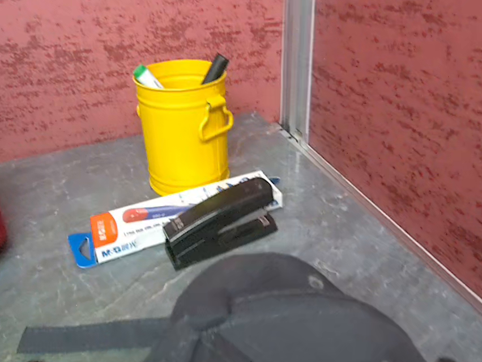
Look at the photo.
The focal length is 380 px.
[request] Does a 2.2 inches opening suffice to grasp the yellow bucket across its width?
[reply] No
[request] what length is the yellow bucket
I need it in inches. Spell it out.
[reply] Five inches
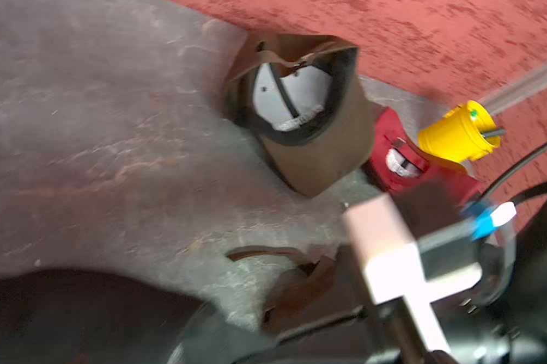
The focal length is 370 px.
[request] Does a 12 inches opening suffice to grasp the cap at 297,99 across its width?
[reply] Yes
